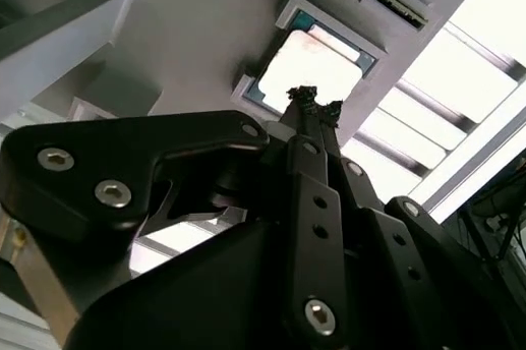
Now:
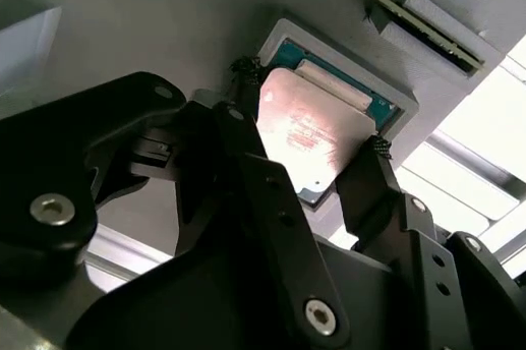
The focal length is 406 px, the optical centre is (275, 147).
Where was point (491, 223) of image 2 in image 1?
[447, 153]
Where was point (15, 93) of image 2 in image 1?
[96, 53]
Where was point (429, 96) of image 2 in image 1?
[396, 50]
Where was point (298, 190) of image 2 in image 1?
hidden
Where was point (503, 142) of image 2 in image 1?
[451, 87]
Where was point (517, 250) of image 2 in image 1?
[468, 175]
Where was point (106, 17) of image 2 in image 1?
out of view
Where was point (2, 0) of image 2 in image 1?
out of view
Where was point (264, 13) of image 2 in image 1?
out of view
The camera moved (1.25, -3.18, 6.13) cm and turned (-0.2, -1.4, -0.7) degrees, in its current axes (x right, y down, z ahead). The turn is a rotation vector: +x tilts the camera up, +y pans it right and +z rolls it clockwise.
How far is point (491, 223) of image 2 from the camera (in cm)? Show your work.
In image 1: (447, 153)
Lens distortion: small
Corrected for the turn = (447, 153) rotated by (0.2, 1.4, 0.7) degrees = (459, 154)
Parallax in y = 154 - 223 = -69 px
Pixels from centre = 154 - 147 = 7 px
Depth = (focal length * move down - pixels from centre * move ahead) / parallax = (406 * (-3.18) - 7 * 6.13) / (-69) = (-1291.08 - 42.91) / (-69) = -1333.99 / (-69) = 19.3 cm
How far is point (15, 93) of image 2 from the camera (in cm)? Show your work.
In image 1: (96, 53)
Lens distortion: small
Corrected for the turn = (96, 53) rotated by (0.2, 1.4, 0.7) degrees = (109, 50)
Parallax in x = 109 - 15 = 94 px
Pixels from centre = 109 - 275 = -166 px
Depth = (focal length * move right - pixels from centre * move ahead) / parallax = (406 * 1.25 - (-166) * 6.13) / 94 = (507.5 - (-1017.58)) / 94 = 1525.08 / 94 = 16.2 cm
